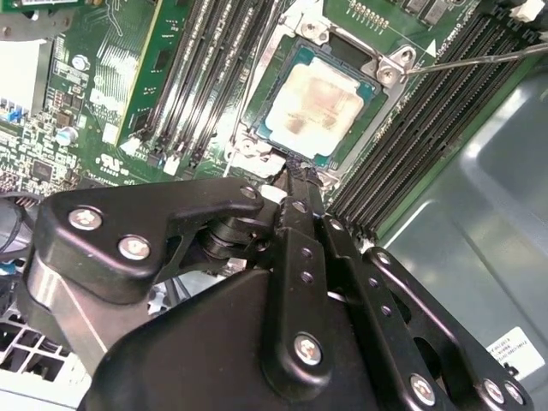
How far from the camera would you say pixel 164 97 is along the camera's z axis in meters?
0.182

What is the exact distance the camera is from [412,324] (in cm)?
10.3

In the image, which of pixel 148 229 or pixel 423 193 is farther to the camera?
pixel 423 193

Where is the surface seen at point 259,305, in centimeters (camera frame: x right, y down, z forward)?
(-0.3, 2.2, 7.5)

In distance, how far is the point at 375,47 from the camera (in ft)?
0.562

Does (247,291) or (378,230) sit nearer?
(247,291)

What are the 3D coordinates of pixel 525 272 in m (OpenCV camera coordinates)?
(0.106, 0.029, 0.140)

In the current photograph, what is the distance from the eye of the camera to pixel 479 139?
0.195m

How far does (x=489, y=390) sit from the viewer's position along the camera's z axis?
0.259 ft

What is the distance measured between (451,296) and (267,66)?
0.150 metres

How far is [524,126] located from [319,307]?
169mm

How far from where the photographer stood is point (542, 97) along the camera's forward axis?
17.2 centimetres

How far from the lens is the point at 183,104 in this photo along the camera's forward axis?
186mm

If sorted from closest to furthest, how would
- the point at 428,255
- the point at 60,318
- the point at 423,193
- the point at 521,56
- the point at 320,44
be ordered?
the point at 60,318 < the point at 521,56 < the point at 320,44 < the point at 428,255 < the point at 423,193

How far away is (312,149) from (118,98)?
11.2 cm

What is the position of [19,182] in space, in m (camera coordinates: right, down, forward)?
(-0.164, -0.014, 0.218)

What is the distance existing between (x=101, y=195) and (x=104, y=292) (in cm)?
2.3

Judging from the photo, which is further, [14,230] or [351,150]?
[14,230]

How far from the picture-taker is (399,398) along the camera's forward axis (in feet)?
0.206

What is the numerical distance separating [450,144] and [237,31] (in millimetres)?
135

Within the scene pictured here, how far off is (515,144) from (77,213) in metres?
0.199

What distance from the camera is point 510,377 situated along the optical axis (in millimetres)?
88

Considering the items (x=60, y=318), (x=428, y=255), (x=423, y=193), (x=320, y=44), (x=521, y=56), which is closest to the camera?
(x=60, y=318)
